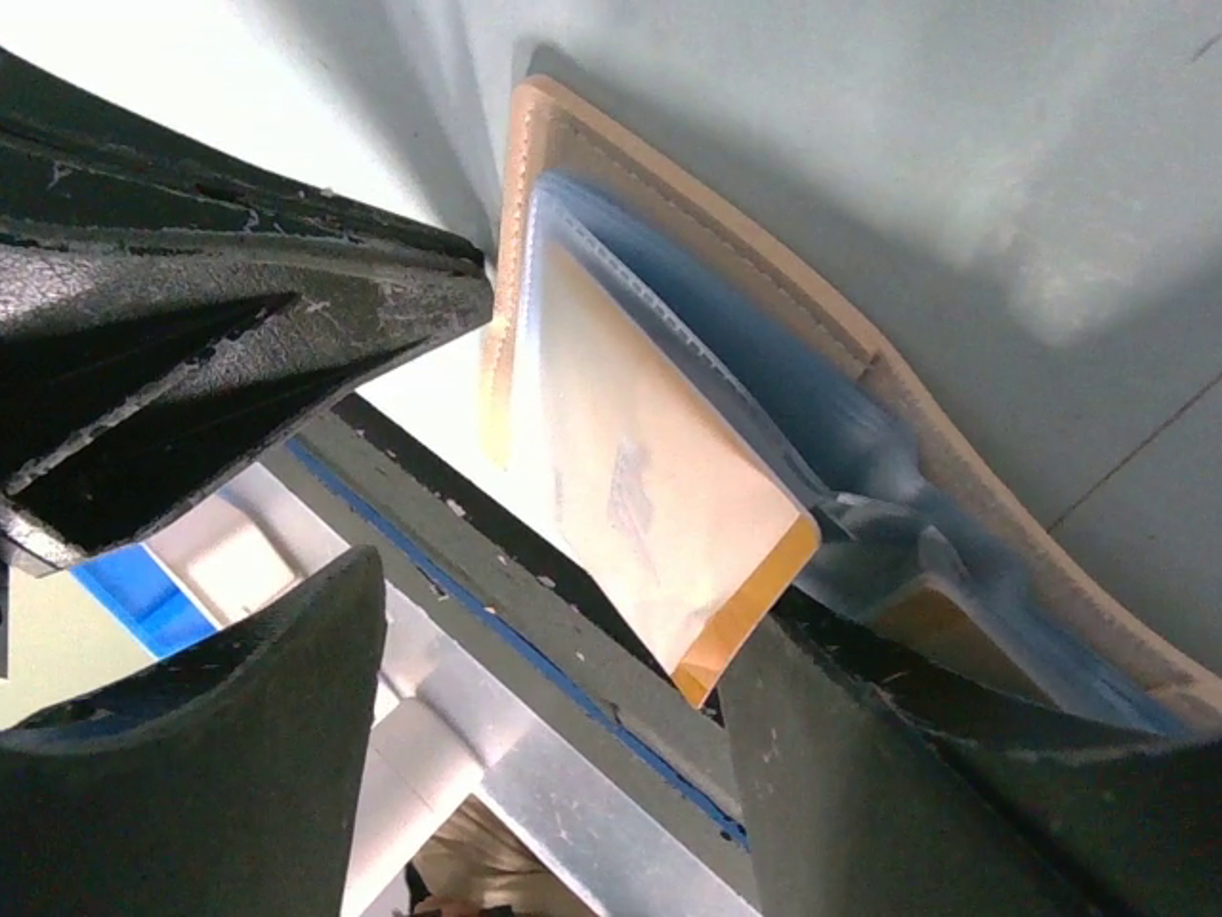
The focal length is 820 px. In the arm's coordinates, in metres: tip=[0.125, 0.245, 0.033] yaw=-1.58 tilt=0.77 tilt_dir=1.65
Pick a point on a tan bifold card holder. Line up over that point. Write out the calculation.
Tan bifold card holder: pixel (568, 138)
Where the gripper would land: (573, 531)
Error right in the picture ≈ -0.016 m
Error up in the picture ≈ 0.067 m
Picture right, in the arm's axes = (cos(yaw), sin(yaw)) = (cos(-1.58), sin(-1.58)) = (-0.009, -1.000)
Picture up, in the arm's axes = (-sin(yaw), cos(yaw)) = (1.000, -0.009)
Move = error right · picture right + error up · picture up = -0.016 · (-0.009, -1.000) + 0.067 · (1.000, -0.009) = (0.067, 0.015) m
Goal = tip + move = (0.125, 0.245) + (0.067, 0.015) = (0.192, 0.260) m
Distance to move = √(0.067² + 0.015²) = 0.069 m
Already lined up (within 0.02 m)? 0.069 ≥ 0.02, so no
